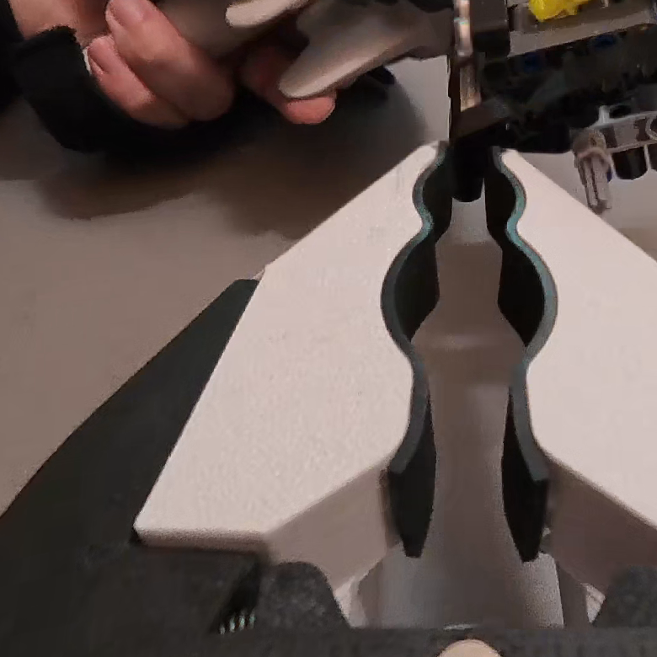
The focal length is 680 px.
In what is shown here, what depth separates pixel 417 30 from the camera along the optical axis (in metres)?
0.184

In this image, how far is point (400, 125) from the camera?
25.0 cm

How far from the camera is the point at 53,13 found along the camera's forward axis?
240 millimetres

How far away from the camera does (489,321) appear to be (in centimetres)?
19.9

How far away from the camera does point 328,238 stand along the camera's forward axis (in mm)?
104

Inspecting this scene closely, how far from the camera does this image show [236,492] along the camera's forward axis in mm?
74
